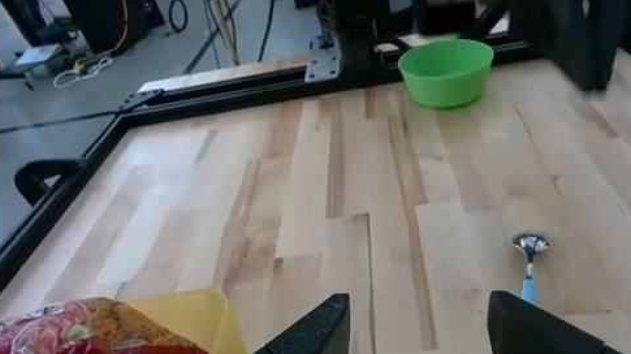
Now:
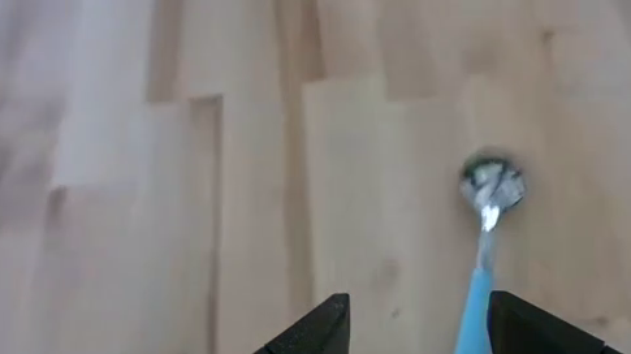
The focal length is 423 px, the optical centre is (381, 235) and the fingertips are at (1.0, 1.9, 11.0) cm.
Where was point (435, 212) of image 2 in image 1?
[498, 262]
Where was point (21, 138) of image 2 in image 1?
[257, 236]
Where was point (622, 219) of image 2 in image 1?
[612, 262]
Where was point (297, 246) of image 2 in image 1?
[419, 283]
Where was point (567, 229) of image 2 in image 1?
[579, 267]
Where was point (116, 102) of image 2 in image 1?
[309, 217]
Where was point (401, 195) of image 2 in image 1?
[477, 255]
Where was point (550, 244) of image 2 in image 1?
[569, 274]
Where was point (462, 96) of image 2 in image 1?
[508, 208]
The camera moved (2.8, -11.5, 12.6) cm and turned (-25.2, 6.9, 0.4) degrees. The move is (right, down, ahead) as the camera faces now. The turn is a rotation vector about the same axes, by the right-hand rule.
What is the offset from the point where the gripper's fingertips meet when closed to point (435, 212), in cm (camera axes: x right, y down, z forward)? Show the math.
Match in image 1: (498, 262)
Lens distortion: small
With the camera's turn undone = (498, 262) rotated by (25.2, -6.9, -0.4) degrees = (450, 69)
Shift in y = 69 - 212 = -143 px
Pixels from centre = 69 - 235 = -166 px
Depth = (focal length * move down - pixels from centre * move ahead) / shift = (423 * (-11.5) - (-166) * 12.6) / (-143) = (-4864.5 - (-2091.6)) / (-143) = -2772.9 / (-143) = 19.4 cm
Right of the camera = (x - centre x) * depth / focal length = (435 - 381) * 19.4 / 423 = 2.5 cm
Down from the camera = (y - centre y) * depth / focal length = (212 - 235) * 19.4 / 423 = -1.1 cm
From the fingertips = (right, down, depth) - fingertips = (2.5, -1.1, 19.4) - (1.0, 1.9, 11.0) = (1.5, -3.0, 8.4) cm
Would the fingertips close on that exact spot? no
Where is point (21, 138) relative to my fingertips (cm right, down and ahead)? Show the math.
Match in image 1: (257, 236)
Lens distortion: small
With the camera's turn undone = (257, 236) rotated by (25.2, -6.9, -0.4) degrees = (181, 33)
Shift in x = 181 - 21 = 160 px
Pixels from centre = 181 - 381 = -200 px
Depth = (focal length * move right - pixels from centre * move ahead) / shift = (423 * 2.8 - (-200) * 12.6) / 160 = (1184.4 - (-2520)) / 160 = 3704.4 / 160 = 23.2 cm
Right of the camera ≈ -20.0 cm
Down from the camera ≈ -5.4 cm
From the fingertips = (right, down, depth) - fingertips = (-20.0, -5.4, 23.2) - (1.0, 1.9, 11.0) = (-21.0, -7.3, 12.2) cm
Would the fingertips close on that exact spot? no
